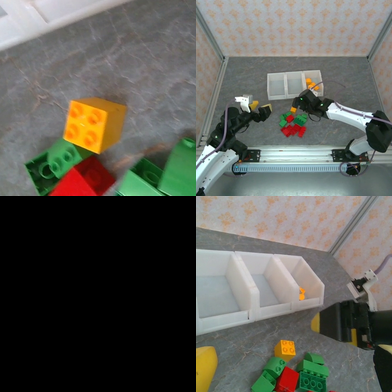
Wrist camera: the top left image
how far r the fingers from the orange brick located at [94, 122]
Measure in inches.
roughly 2.9 inches
